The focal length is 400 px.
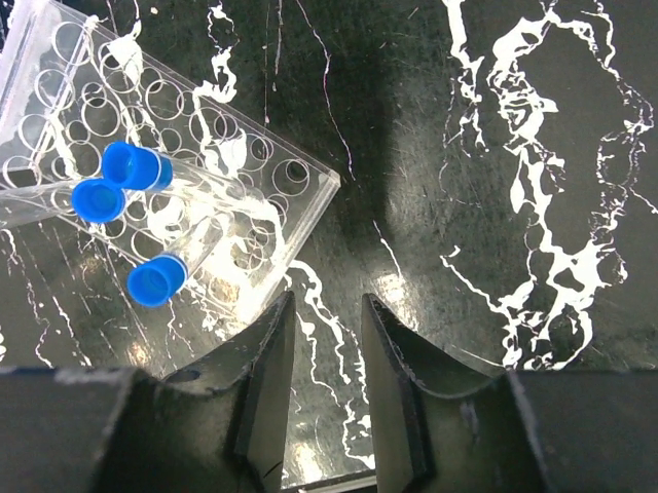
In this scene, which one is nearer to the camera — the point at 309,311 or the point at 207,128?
the point at 207,128

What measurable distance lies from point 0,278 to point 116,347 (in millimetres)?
69

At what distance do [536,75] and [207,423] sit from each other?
19.6 centimetres

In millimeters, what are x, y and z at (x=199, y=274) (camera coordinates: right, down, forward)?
(-69, 12, 209)

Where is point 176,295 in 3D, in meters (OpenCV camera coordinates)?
(-0.083, 0.024, 0.213)

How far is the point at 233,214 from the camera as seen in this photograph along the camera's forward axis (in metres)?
0.20

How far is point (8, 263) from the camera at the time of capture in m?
0.21

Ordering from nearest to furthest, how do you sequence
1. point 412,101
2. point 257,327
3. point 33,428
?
1. point 33,428
2. point 257,327
3. point 412,101

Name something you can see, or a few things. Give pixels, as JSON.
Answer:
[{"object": "clear plastic tube rack", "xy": [293, 180]}]

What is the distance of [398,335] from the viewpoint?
0.332ft

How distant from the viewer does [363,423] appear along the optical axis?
23.5 cm

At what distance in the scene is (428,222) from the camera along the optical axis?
199 mm

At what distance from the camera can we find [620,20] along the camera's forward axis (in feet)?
0.56

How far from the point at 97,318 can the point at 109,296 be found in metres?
0.02

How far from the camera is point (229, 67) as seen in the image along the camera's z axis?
0.592 feet

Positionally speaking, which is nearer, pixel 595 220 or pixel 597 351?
pixel 595 220

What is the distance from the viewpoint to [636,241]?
7.89 inches

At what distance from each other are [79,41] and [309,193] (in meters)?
0.12
